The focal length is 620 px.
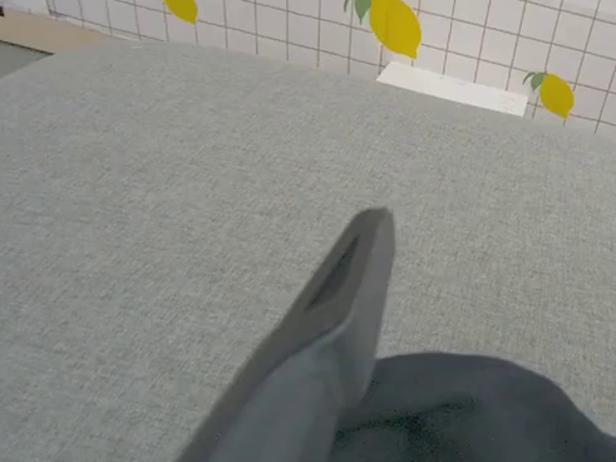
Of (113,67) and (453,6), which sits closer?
(113,67)

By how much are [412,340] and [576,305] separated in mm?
73

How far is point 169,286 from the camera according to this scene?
26.4cm

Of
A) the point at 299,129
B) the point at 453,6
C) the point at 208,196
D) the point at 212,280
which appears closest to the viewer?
the point at 212,280

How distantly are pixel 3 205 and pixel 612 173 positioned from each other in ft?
1.00

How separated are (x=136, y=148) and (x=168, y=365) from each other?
14.9 centimetres

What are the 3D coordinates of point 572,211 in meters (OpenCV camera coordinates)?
(0.133, -0.009, 0.295)

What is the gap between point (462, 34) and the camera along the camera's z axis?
85.9cm

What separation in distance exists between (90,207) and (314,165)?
101 millimetres

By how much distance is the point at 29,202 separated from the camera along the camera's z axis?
0.31 meters

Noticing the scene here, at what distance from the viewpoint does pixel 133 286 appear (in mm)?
264

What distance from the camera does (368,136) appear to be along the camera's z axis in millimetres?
354

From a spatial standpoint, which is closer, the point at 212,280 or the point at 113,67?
the point at 212,280

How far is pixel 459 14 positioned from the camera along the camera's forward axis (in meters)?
0.84

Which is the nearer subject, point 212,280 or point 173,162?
point 212,280

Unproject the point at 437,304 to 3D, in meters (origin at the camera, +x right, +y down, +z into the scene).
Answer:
(0.051, 0.030, 0.246)

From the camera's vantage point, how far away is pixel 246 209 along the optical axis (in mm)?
301

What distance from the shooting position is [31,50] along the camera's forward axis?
1.20m

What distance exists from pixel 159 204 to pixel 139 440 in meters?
0.12

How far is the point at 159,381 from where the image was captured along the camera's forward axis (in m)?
0.23

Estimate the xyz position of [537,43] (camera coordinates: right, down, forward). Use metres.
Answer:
(0.319, -0.271, 0.818)

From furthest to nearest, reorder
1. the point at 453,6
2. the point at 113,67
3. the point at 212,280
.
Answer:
the point at 453,6
the point at 113,67
the point at 212,280

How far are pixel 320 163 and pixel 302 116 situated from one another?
0.05 metres
